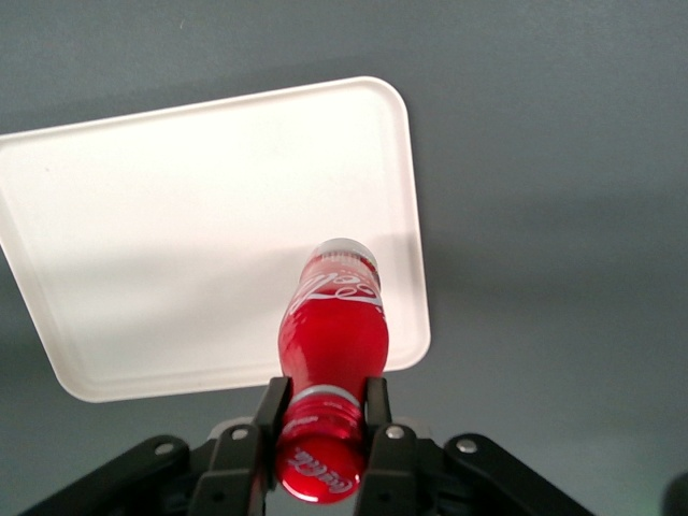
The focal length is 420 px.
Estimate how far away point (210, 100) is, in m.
0.346
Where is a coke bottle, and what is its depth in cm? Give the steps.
Location: (333, 330)
Opposite edges: (282, 369), (381, 372)
Size in the image = √((381 − 282)² + (372 − 369)²) = 99 px
Physical size ≈ 4.0 cm
Depth = focal length × physical size ÷ size in the image = 420 × 4.0 ÷ 99 = 17.0 cm
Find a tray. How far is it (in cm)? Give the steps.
Location: (161, 231)
Opposite edges: (10, 265), (417, 218)
Size in the image = √((417 − 10)² + (265 − 218)²) = 410 px
Physical size ≈ 38.4 cm
Depth = focal length × physical size ÷ size in the image = 420 × 38.4 ÷ 410 = 39.3 cm
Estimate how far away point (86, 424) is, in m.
0.447
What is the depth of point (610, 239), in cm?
37.5
